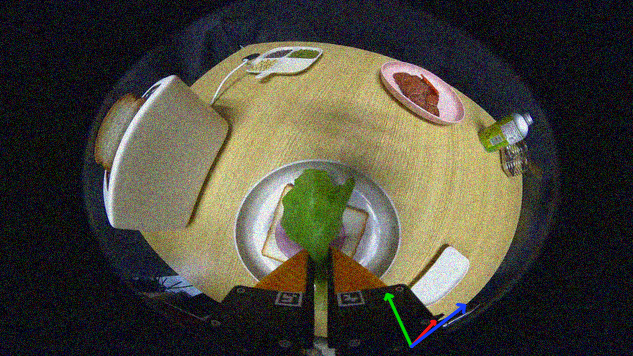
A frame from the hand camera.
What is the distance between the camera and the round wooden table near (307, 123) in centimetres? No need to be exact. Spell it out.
Twenty-four centimetres.
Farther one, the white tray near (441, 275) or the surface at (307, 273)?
The white tray near (441, 275).
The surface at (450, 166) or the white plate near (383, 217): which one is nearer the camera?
The white plate near (383, 217).
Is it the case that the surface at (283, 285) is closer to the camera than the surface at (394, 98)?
Yep.
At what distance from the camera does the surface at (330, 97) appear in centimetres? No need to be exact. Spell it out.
Twenty-five centimetres.
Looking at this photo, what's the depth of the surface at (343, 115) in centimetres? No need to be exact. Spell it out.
Twenty-four centimetres.
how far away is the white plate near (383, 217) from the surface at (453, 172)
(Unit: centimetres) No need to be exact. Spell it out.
Seventeen centimetres.
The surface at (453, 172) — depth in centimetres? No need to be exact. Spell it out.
Twenty-two centimetres.
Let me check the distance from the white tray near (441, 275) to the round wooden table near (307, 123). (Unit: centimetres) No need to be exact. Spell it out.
Thirty-seven centimetres.
